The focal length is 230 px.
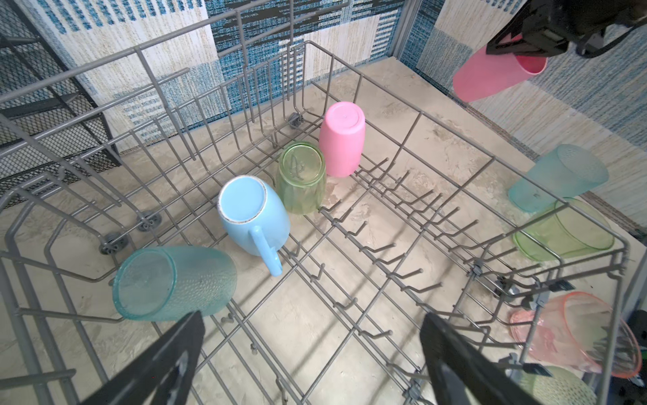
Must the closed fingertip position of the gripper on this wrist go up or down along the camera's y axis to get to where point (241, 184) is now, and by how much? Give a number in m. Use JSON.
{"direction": "up", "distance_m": 0.063}

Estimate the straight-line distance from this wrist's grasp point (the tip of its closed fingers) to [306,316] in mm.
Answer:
262

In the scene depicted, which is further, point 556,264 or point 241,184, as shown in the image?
point 556,264

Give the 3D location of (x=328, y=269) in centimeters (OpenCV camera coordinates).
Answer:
(2.8, 11.1, 36.5)

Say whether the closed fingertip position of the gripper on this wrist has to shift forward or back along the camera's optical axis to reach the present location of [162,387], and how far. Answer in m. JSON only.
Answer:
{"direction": "back", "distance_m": 0.019}

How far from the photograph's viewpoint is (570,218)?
0.341 meters

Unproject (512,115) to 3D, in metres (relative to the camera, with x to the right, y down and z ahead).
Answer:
(0.516, -0.191, 0.575)

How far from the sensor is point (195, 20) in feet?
1.311

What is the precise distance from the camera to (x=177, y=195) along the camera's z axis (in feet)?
1.356

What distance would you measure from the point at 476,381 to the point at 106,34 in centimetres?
53.7

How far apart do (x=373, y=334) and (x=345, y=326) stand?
4.2 centimetres

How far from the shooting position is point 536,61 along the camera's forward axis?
0.321 meters

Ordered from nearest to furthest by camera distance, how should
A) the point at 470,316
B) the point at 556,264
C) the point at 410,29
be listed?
the point at 470,316 < the point at 556,264 < the point at 410,29

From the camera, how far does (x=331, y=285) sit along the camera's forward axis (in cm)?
35.4

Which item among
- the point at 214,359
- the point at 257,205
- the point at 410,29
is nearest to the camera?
the point at 257,205

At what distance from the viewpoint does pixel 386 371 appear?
30.0cm

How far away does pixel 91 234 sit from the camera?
0.367 metres

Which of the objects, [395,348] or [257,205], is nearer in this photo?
[257,205]

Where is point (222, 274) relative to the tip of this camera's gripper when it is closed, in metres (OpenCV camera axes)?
(-0.104, 0.036, 0.175)

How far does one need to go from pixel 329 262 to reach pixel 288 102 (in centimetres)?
39.1

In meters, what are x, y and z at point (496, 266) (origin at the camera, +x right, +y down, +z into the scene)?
(0.326, 0.115, 0.395)

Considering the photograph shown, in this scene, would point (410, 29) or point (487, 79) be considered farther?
point (410, 29)

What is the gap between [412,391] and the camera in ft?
0.872

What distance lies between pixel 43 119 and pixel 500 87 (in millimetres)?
712

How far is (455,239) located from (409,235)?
87 millimetres

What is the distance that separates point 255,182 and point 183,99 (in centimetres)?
33.9

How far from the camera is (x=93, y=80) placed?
372 mm
